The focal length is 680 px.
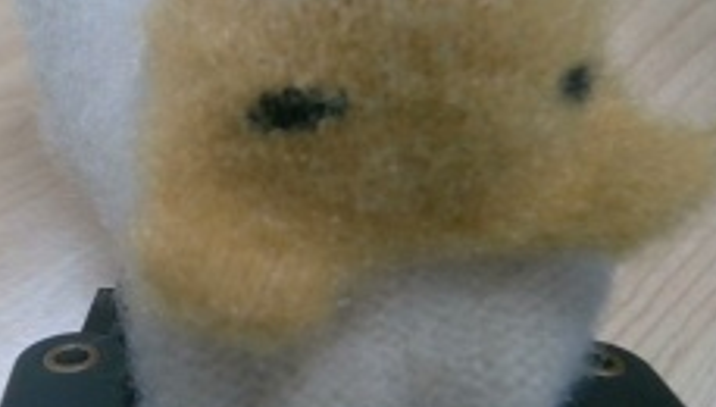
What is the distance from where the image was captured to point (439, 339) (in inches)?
2.50

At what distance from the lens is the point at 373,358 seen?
0.205 feet

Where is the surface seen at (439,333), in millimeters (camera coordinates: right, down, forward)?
(7, 12, 64)

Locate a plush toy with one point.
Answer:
(370, 211)

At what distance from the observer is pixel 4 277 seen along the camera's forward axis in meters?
0.15

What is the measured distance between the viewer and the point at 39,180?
0.17 meters

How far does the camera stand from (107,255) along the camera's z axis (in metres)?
0.17

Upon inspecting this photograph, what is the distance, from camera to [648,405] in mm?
78

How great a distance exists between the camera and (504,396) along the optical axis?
66 millimetres

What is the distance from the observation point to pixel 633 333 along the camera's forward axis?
7.56 inches

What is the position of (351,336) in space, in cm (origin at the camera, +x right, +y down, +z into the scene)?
(-0.1, 1.2, 6.2)
